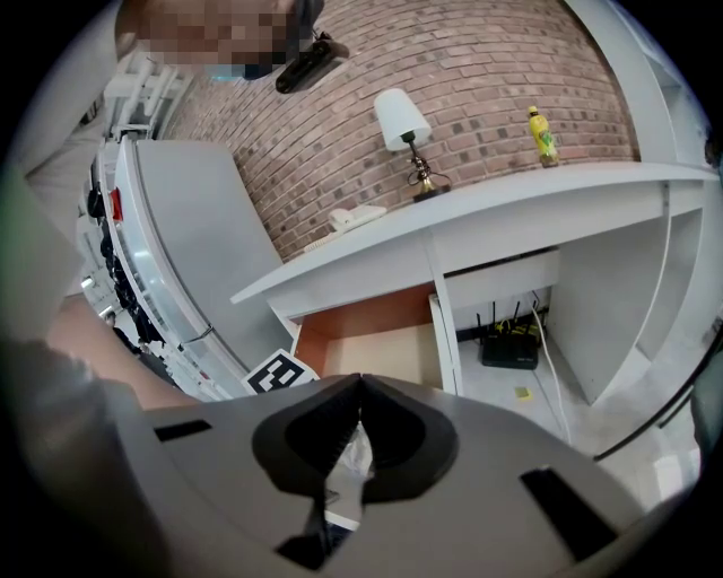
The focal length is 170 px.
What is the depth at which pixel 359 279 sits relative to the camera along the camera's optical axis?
0.789 ft

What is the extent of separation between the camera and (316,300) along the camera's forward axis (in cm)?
29.0

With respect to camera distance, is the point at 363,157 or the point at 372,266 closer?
the point at 372,266

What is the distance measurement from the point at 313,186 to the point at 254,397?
842mm

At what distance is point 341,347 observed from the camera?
15.74 inches

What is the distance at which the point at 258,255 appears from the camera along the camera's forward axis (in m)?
0.725

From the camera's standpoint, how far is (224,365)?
48.4 cm

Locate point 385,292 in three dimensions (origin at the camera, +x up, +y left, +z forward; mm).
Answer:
(-3, -32, 245)

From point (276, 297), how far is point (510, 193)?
1.209 feet

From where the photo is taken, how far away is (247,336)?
0.594 meters

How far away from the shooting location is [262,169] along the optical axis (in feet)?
2.278

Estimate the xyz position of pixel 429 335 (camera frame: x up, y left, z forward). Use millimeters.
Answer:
(-90, -133, 323)

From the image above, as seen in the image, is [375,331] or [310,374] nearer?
[310,374]

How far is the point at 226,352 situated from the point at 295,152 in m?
0.890

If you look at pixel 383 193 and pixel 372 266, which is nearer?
pixel 372 266

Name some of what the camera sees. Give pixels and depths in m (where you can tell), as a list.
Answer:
- lamp (398,119)
- yellow bottle (543,133)
- white desk (475,215)
- black router (510,351): 0.623 m
- drawer (379,340): 0.368 m

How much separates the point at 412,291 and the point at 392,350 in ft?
0.529

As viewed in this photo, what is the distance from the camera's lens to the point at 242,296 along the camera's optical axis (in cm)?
25.2
